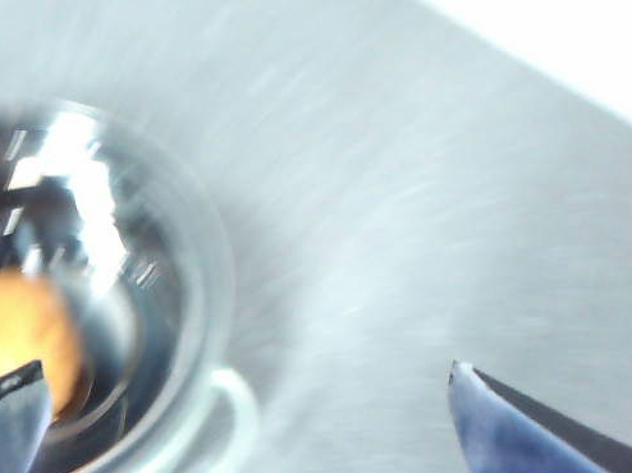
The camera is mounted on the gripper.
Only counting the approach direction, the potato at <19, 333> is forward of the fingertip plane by 177 mm.
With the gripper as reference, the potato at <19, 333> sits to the left.
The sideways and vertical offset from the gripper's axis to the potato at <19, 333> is 130 mm left and 83 mm down.
